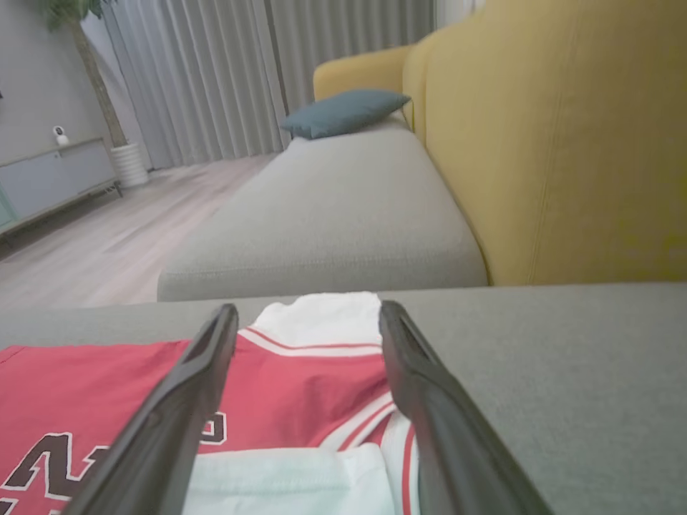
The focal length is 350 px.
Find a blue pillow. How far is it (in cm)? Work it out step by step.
Location: (351, 109)
Opposite edges: (291, 132), (399, 93)
Span in the image = √((399 - 291)² + (132 - 93)²) = 115 px
Physical span ≈ 51.4 cm
Distance = focal length × physical span / span in the image = 350 × 51.4 / 115 = 156.4 cm
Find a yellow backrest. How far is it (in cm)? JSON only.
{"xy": [590, 111], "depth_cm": 33.7}
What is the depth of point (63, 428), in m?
0.260
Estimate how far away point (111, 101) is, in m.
3.105
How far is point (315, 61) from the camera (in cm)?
323.4
